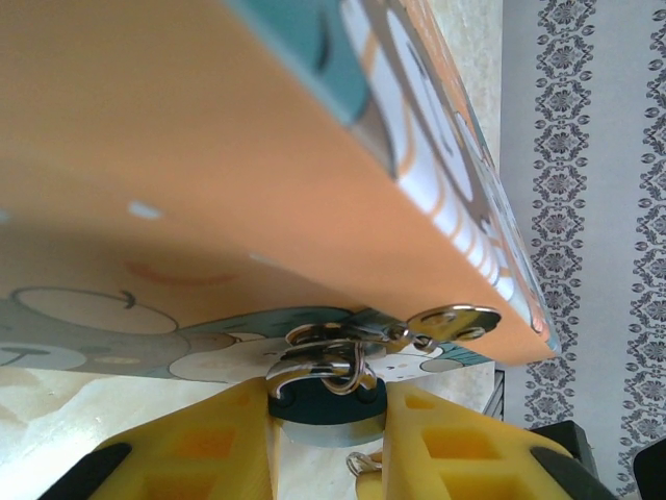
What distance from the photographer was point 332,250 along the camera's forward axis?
0.05 m

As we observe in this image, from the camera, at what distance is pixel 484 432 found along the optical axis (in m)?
0.07

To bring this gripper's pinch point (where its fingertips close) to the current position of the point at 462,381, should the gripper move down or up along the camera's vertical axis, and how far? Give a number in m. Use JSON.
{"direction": "down", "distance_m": 0.117}

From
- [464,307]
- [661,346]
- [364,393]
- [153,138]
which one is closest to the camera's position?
[153,138]

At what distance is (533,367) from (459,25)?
1.732 ft

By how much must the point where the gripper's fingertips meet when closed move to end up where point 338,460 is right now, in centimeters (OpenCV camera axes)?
(0.7, 9.4, 15.8)

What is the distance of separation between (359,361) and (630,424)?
2.374ft

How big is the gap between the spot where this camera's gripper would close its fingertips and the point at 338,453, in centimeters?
18.1

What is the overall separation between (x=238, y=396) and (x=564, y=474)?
2.23 inches

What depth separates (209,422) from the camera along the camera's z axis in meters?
0.07

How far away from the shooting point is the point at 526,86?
2.001ft

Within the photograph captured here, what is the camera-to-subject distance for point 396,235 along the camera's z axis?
1.77 inches

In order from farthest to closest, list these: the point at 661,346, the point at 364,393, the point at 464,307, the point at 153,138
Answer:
the point at 661,346, the point at 364,393, the point at 464,307, the point at 153,138

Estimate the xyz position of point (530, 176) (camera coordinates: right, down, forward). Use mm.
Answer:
(314, -118, 625)

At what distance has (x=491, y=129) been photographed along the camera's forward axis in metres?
0.54

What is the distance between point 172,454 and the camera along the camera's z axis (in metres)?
0.07

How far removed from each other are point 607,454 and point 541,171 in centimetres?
44.6

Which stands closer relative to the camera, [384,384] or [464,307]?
[464,307]

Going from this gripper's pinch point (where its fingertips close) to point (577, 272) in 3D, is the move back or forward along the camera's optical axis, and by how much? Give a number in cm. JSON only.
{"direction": "forward", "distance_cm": 51.6}

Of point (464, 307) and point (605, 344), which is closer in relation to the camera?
point (464, 307)

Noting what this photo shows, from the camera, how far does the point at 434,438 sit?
7.0 cm

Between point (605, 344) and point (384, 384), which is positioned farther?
point (605, 344)

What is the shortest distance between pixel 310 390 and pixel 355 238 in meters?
0.05

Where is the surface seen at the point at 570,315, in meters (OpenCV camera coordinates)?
(0.375, 0.094, 0.622)

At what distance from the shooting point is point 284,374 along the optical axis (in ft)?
0.26

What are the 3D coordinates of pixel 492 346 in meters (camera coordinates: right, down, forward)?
(0.035, 0.019, 0.085)

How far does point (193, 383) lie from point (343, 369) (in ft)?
0.33
